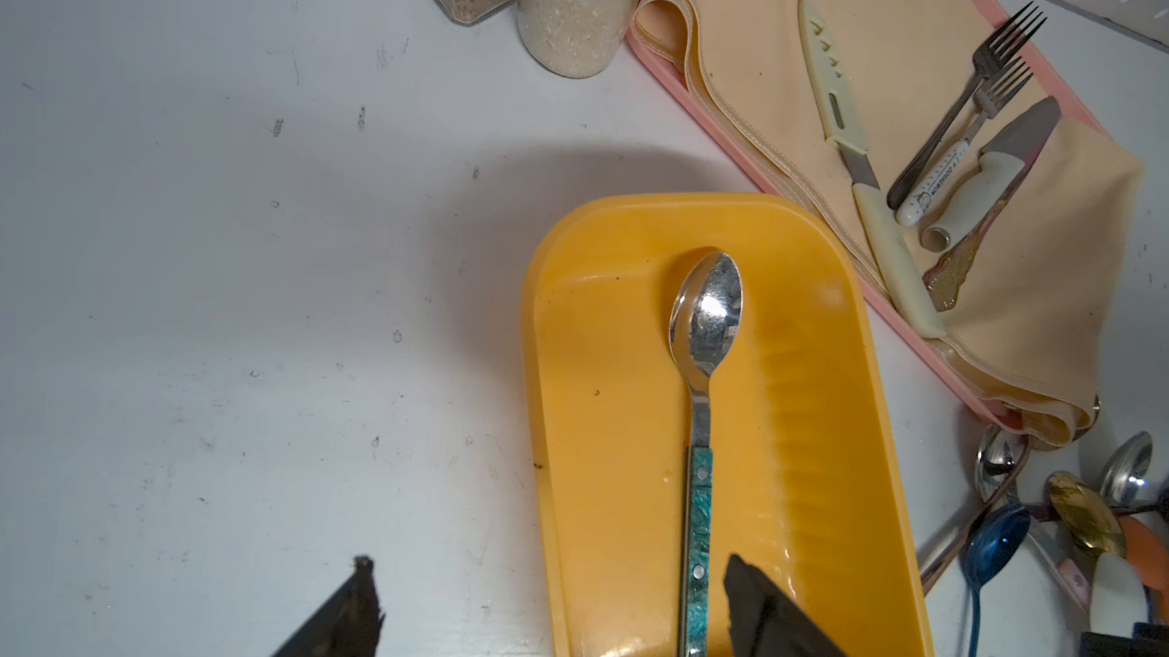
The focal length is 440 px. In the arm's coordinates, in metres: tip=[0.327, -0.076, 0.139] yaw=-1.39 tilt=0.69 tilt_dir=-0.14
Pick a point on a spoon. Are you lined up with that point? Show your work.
Spoon: pixel (705, 321)
Where the gripper would land if lowered straight down: (485, 490)
Offset right in the picture ~ 0.113 m
Offset up in the picture ~ 0.082 m
Picture right, in the arm's axes = (cos(yaw), sin(yaw)) = (cos(-1.39), sin(-1.39)) = (0.180, -0.984)
Picture up, in the arm's axes = (-sin(yaw), cos(yaw)) = (0.984, 0.180)
Move = offset right * picture right + offset up * picture up = 0.113 * (0.180, -0.984) + 0.082 * (0.984, 0.180) = (0.101, -0.096) m
Goal = tip + move = (0.327, -0.076) + (0.101, -0.096) = (0.428, -0.172) m
Distance to move = sqrt(0.101**2 + (-0.096)**2) = 0.139 m
Lined up (within 0.02 m)? 0.139 >= 0.02, so no
